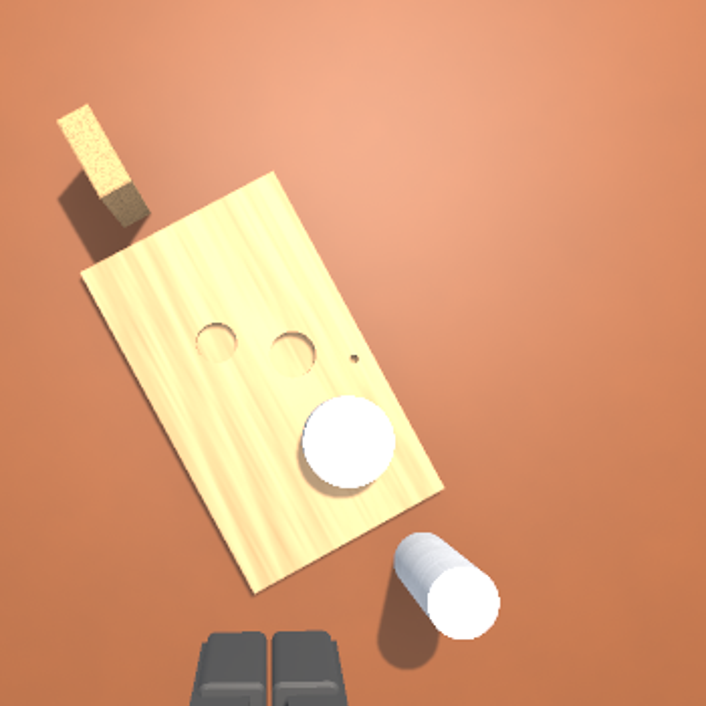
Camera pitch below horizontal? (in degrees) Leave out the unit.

82

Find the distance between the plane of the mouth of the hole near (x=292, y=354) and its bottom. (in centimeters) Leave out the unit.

0.6

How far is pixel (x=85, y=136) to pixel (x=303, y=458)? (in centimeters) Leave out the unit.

17.8

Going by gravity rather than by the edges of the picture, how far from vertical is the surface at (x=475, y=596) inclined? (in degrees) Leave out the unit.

90

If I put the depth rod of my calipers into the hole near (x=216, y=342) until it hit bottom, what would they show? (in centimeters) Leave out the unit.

0.5

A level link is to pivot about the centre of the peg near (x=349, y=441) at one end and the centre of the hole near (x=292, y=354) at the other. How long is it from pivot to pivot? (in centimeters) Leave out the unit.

5.0

